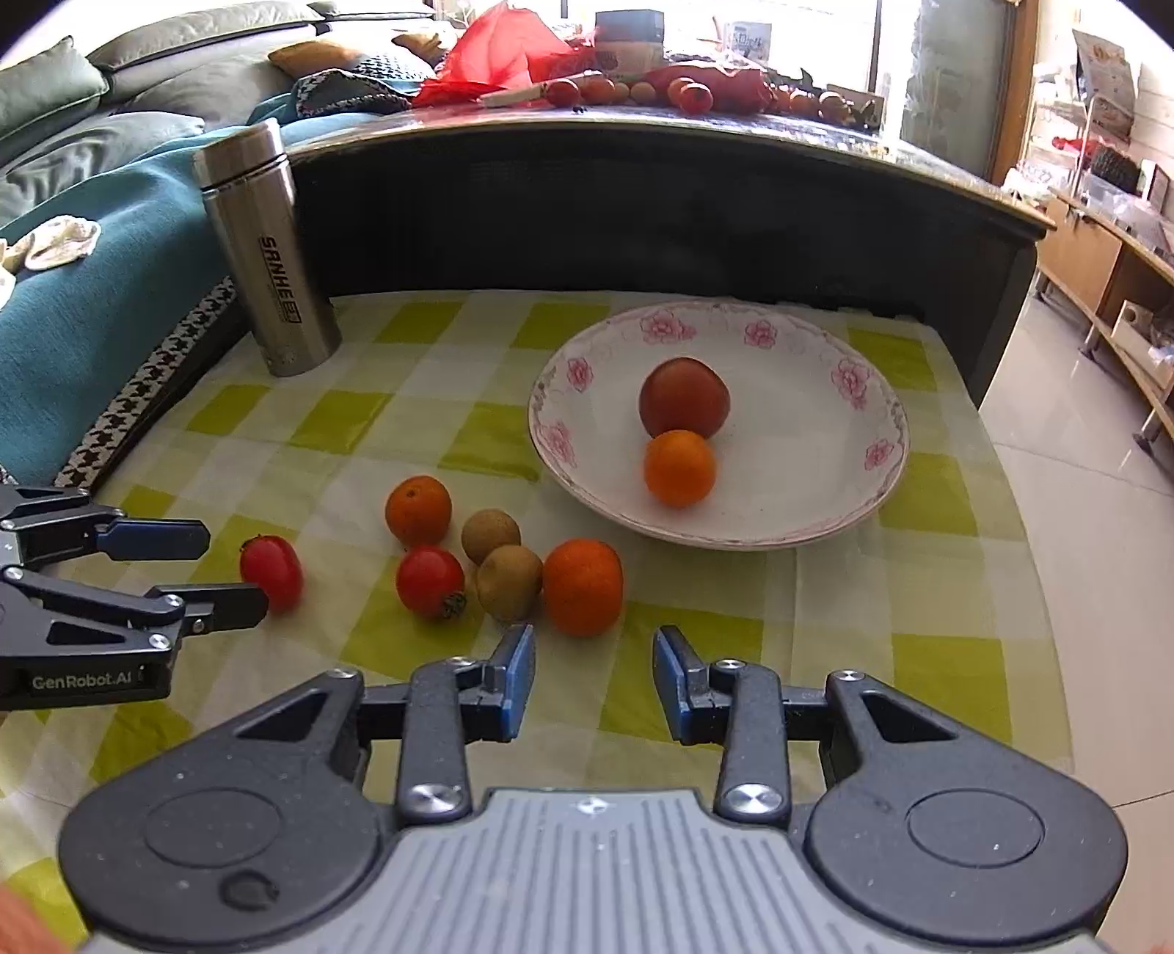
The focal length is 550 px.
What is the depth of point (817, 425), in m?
0.271
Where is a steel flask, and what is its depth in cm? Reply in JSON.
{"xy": [268, 249], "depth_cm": 28.5}
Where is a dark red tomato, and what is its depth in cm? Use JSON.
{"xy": [684, 396], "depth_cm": 24.4}
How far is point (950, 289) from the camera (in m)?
0.316
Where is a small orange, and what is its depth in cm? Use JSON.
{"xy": [680, 467], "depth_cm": 22.6}
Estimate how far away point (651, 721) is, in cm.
18.8
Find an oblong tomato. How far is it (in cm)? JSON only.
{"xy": [271, 571], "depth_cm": 21.3}
